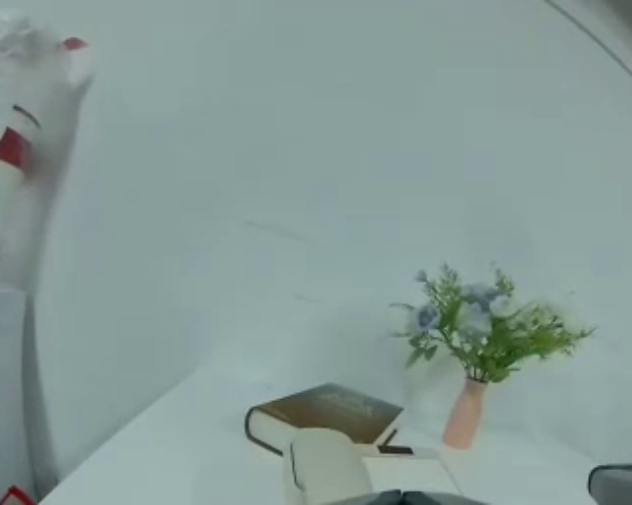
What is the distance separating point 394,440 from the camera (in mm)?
402

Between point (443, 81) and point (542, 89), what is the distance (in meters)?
0.330

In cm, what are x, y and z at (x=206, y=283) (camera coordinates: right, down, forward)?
(-21.1, 5.2, 58.9)

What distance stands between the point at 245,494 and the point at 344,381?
0.364m

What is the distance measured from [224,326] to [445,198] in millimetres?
532

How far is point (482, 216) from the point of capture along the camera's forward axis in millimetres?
634

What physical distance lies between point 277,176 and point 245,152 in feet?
0.267

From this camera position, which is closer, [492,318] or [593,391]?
[492,318]

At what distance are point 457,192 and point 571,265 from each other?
0.396 m

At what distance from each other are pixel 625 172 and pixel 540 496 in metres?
1.057

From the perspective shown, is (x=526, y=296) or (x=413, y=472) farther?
(x=526, y=296)

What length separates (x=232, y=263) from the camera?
0.597 meters

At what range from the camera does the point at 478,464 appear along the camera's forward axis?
13.64 inches

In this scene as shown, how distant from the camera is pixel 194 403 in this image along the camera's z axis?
16.56 inches

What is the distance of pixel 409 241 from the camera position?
616 mm

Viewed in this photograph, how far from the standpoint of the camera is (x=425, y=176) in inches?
25.18

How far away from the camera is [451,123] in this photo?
66.3 centimetres

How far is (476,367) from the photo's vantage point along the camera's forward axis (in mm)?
424

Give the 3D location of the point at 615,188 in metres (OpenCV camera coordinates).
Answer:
(0.902, -0.281, 0.679)

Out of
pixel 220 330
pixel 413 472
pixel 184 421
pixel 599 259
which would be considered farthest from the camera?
pixel 599 259

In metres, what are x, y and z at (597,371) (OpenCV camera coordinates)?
(0.838, 0.312, 0.592)

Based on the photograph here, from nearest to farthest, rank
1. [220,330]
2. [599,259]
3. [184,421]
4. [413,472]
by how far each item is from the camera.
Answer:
[413,472], [184,421], [220,330], [599,259]

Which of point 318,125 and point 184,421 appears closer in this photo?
point 184,421
